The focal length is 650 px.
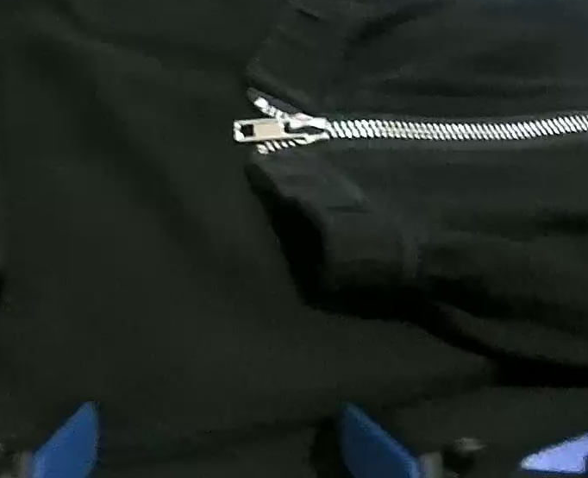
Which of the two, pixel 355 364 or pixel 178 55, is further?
pixel 178 55

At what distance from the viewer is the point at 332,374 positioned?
0.543 ft

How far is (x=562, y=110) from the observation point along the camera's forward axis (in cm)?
21.2

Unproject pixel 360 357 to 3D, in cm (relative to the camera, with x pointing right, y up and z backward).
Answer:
(1.8, -3.2, -17.0)

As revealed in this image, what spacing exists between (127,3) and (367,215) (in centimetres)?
11.2

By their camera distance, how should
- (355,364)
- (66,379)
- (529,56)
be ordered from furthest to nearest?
(529,56), (355,364), (66,379)

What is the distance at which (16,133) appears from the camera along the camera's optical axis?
0.17 meters

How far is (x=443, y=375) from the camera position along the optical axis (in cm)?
17.5

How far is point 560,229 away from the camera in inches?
7.53

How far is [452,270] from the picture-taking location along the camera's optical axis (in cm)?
17.0

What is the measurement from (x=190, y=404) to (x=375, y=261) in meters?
0.06

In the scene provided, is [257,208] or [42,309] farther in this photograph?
[257,208]

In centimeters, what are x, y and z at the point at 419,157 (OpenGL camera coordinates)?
(3.8, 2.5, -19.3)

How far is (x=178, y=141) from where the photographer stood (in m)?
0.19

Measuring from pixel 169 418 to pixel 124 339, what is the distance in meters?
0.02

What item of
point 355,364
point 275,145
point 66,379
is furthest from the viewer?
point 275,145

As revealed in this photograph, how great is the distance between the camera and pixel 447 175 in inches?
7.51

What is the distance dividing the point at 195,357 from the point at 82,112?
8.0 cm

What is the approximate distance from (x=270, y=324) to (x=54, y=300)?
5.6cm

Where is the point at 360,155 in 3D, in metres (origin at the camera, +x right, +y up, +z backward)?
(0.020, 0.025, -0.190)

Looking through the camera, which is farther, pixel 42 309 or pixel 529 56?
pixel 529 56

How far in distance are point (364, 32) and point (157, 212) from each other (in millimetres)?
98

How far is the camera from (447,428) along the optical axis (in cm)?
17.2
